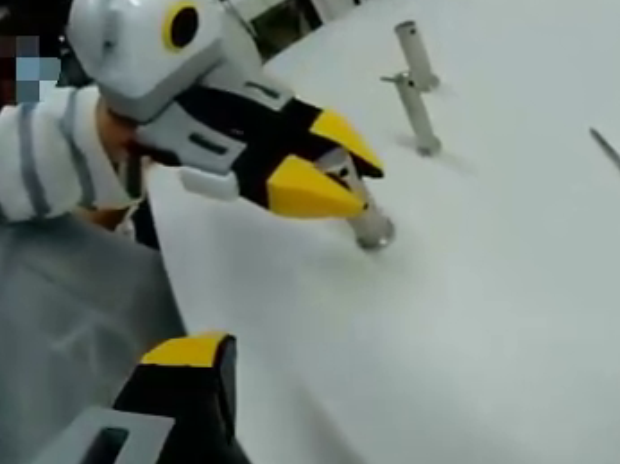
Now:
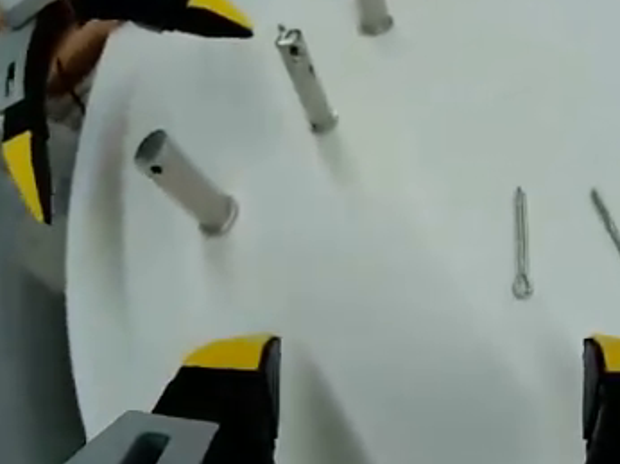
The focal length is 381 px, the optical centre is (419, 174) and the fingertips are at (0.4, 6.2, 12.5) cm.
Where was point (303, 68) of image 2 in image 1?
[415, 100]
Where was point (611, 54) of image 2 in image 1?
[596, 46]
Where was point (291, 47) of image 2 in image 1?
[408, 80]
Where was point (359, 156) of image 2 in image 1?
[470, 158]
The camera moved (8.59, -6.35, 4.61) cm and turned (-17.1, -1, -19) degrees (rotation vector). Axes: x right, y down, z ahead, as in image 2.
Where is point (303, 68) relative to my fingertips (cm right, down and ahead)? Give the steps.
In image 1: (415, 100)
Lens distortion: small
Corrected for the turn = (415, 100) rotated by (17.1, 1, 19) degrees = (469, -23)
Shift in x = 469 − 303 = 166 px
Pixels from centre = 469 − 419 = 50 px
Depth = (focal length × move right − pixels from centre × move ahead) / shift = (381 × 8.59 − 50 × 4.61) / 166 = (3272.79 − 230.5) / 166 = 3042.29 / 166 = 18.3 cm
Right of the camera ≈ -5.9 cm
Down from the camera ≈ -5.4 cm
From the fingertips = (right, down, depth) − fingertips = (-5.9, -5.4, 18.3) − (0.4, 6.2, 12.5) = (-6.3, -11.6, 5.8) cm
Is that point where the fingertips would close? no
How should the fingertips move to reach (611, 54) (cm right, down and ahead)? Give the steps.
In image 1: (596, 46)
Lens distortion: too large to triangulate
Depth by eye ≈ 22.7 cm
Right of the camera ≈ 13.1 cm
Down from the camera ≈ -8.2 cm
From the fingertips = (right, down, depth) − fingertips = (13.1, -8.2, 22.7) − (0.4, 6.2, 12.5) = (12.7, -14.4, 10.2) cm
Is that point where the fingertips would close? no
